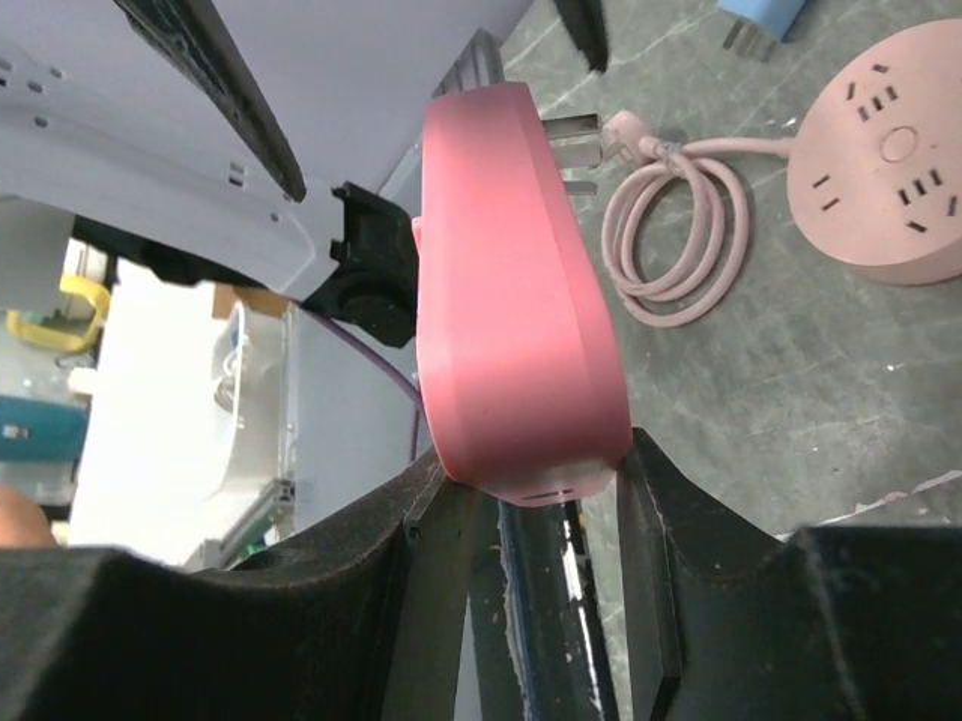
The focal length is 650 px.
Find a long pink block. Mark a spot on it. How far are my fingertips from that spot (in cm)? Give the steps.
Where the fingertips would meet: at (553, 439), depth ~ 14.9 cm
Long pink block: at (525, 391), depth ~ 9.9 cm
Forward = object depth - fingertip depth = 9.9 - 14.9 = -5.0 cm
Right of the fingertips ~ -0.2 cm
Down from the fingertips ~ -1.4 cm
Total distance = sqrt(forward**2 + right**2 + down**2) = sqrt((-5.0)**2 + (-0.2)**2 + (-1.4)**2) = 5.2 cm
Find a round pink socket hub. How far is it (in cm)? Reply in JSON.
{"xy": [931, 149], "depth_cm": 24.7}
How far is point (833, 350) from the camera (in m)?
0.295
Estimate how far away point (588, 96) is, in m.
0.487
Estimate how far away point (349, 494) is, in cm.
69.4
